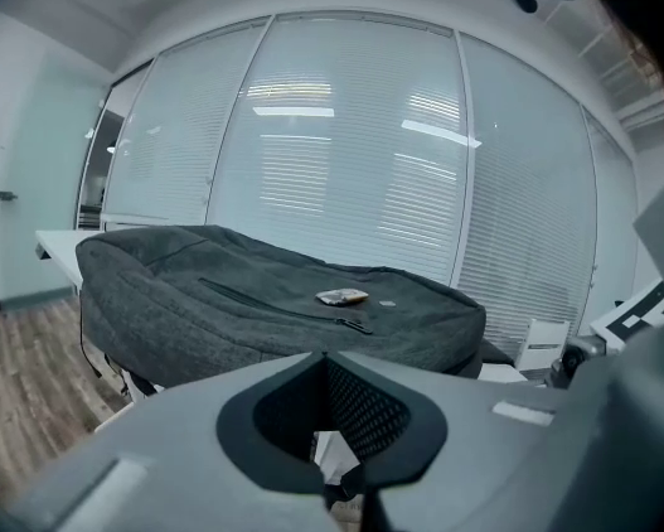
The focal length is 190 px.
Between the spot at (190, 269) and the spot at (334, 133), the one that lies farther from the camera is the spot at (334, 133).
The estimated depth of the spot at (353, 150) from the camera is 70.6 cm.
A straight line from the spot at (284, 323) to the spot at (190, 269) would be 11.5 cm long.
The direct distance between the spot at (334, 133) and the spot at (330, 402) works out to 88.3 cm.
